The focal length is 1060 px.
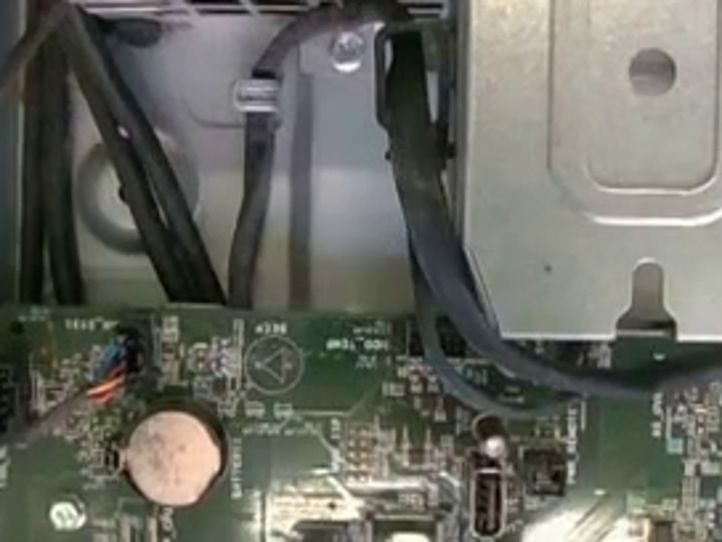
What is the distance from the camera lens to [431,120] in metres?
0.152

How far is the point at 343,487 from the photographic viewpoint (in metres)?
0.228

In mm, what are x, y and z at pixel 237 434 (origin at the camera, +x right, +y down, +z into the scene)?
(-26, 34, 228)

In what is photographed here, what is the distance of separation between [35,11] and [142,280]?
0.212ft

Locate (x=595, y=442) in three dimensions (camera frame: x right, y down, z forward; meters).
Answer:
(0.050, 0.036, 0.226)

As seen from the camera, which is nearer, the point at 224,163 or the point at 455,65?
the point at 455,65

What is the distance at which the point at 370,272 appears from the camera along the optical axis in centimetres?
23.7

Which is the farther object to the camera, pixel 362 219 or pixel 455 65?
pixel 362 219

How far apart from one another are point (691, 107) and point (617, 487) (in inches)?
4.44

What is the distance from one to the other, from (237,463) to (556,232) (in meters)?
0.113

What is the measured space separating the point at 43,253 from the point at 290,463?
73 mm

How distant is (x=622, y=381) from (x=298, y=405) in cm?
6.8

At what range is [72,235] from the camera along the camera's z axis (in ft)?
0.788

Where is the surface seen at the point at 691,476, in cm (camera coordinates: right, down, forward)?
(7.0, 4.3, 22.6)

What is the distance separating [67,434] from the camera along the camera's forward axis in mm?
229

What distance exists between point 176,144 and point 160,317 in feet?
0.132

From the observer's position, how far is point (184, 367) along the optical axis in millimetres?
227

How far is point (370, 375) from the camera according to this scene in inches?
8.88

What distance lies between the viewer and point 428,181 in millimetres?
149

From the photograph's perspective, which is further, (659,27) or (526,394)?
(526,394)

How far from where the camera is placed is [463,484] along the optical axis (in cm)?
22.7
